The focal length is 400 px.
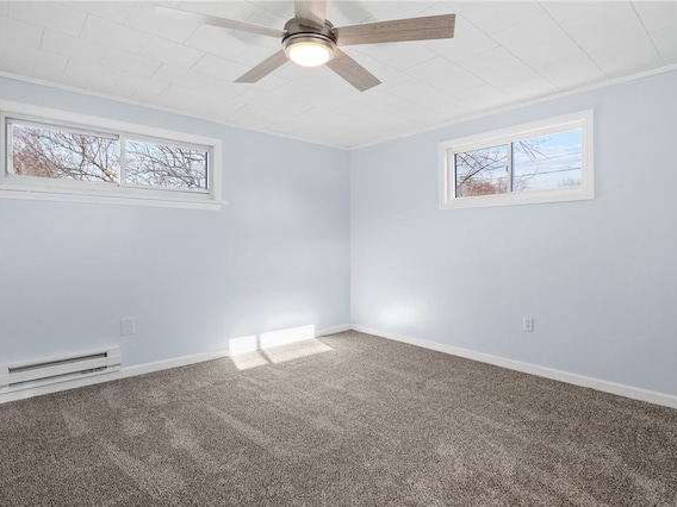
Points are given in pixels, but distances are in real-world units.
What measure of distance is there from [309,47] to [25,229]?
248 centimetres

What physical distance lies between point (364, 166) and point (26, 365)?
3792mm

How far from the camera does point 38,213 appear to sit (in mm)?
2960

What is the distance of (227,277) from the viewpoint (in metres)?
3.99

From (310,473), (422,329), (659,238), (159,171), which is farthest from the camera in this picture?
(422,329)

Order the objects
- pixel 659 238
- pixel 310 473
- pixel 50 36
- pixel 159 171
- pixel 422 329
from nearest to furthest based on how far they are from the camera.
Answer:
1. pixel 310 473
2. pixel 50 36
3. pixel 659 238
4. pixel 159 171
5. pixel 422 329

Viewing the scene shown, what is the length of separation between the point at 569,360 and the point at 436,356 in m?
1.16

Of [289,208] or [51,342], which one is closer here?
[51,342]

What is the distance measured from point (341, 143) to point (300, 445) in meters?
3.58

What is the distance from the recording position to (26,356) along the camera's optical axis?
2927 millimetres

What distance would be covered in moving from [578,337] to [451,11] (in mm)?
2589

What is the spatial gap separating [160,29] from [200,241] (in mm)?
1963

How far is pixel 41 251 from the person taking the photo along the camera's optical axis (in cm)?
297

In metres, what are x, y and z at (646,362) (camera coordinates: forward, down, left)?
(2.85, 0.78, -2.20)

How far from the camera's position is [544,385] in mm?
3163

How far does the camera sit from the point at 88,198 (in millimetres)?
3159

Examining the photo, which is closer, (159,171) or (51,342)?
(51,342)

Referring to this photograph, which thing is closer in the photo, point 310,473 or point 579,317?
point 310,473

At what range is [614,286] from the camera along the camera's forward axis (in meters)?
2.99

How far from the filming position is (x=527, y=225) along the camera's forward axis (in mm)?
3479

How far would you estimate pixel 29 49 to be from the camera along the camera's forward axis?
249 cm

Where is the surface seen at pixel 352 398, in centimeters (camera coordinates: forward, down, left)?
(292, 105, -10)

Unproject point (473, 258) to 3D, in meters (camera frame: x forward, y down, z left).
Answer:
(3.87, 0.05, -1.31)
